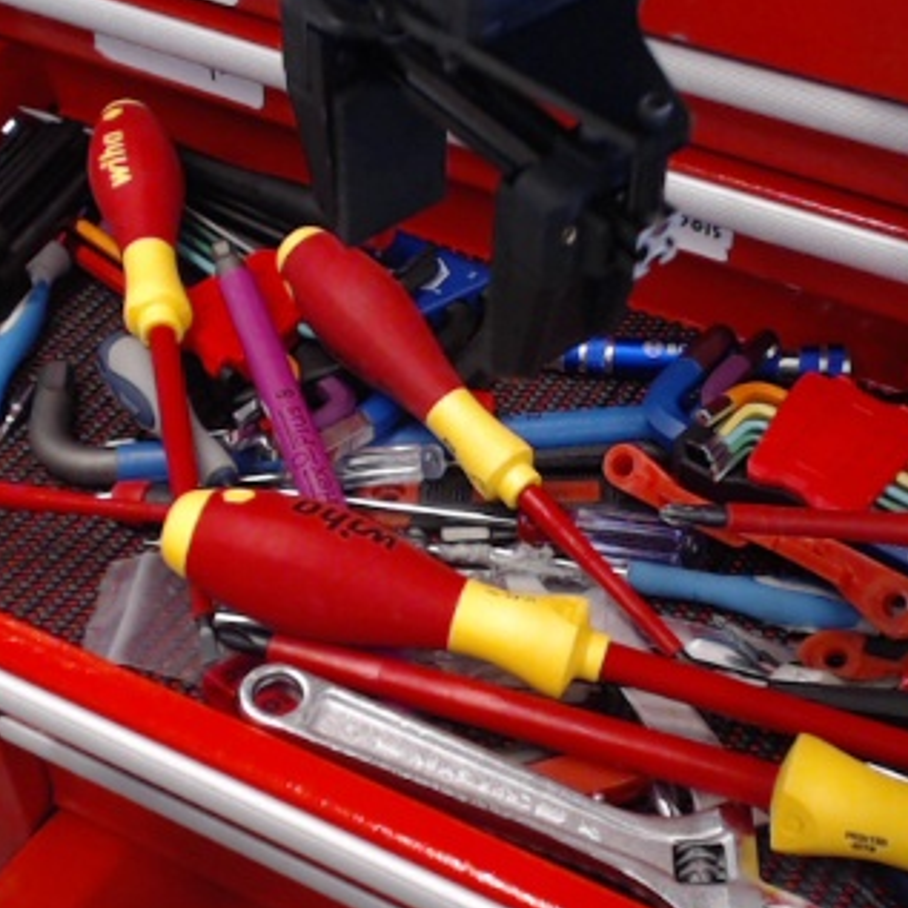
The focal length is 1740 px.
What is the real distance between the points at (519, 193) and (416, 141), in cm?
6.8
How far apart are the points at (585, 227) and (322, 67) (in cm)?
6.5
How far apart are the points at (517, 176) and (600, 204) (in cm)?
1.5
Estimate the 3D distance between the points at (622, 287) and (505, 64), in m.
0.05
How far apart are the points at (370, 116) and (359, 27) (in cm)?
2.1
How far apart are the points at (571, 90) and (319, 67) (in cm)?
6.2
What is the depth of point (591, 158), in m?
0.28
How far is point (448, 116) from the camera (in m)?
0.31
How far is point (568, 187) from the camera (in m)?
0.28
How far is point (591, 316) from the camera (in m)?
0.32
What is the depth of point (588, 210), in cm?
28.4
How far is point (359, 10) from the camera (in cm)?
31.8
